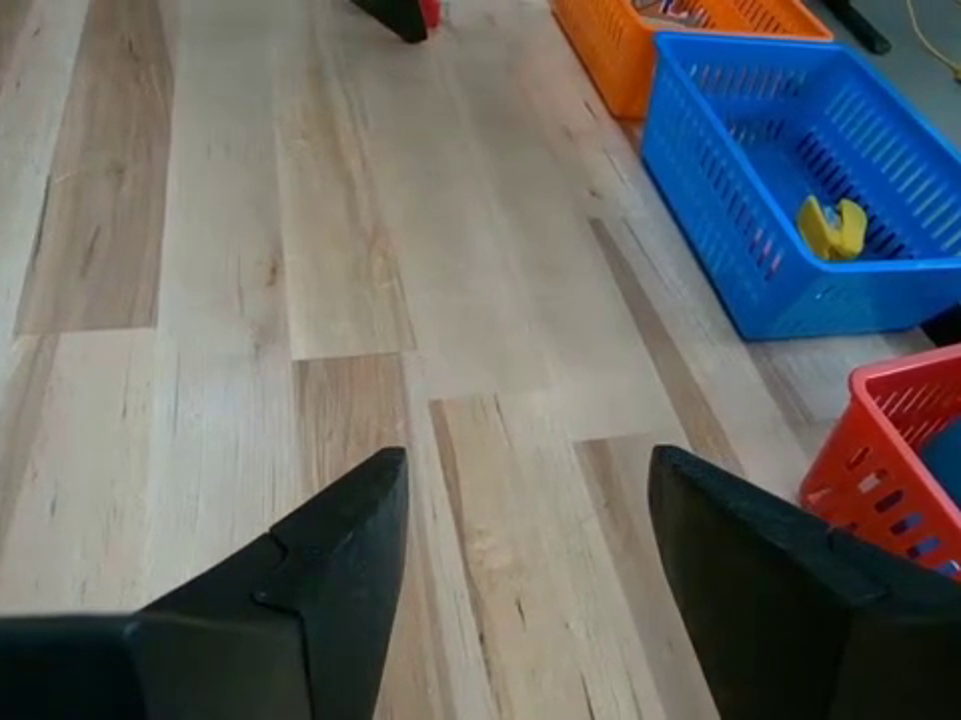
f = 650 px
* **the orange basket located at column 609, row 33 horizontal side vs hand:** right
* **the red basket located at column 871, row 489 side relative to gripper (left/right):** right
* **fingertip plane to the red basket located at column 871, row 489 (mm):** 67
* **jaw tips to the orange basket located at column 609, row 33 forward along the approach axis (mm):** 278
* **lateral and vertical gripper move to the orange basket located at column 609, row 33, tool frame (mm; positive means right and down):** (57, -98)
